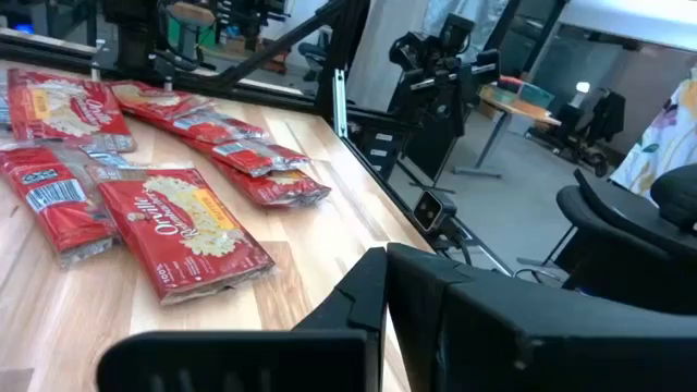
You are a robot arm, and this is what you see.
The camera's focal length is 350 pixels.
Where is the packet @ <41, 168> left-right relative to the gripper fingers, and how far? (Unit: cm) Use signs: + is right.
Answer: -30.8
Could you estimate how far the packet @ <41, 168> is from the camera? (Unit: cm)
Answer: 33.5
